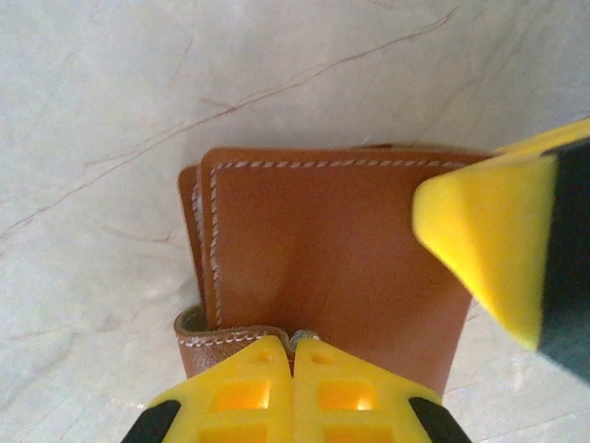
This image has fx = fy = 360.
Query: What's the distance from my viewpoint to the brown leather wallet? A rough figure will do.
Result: 9 cm
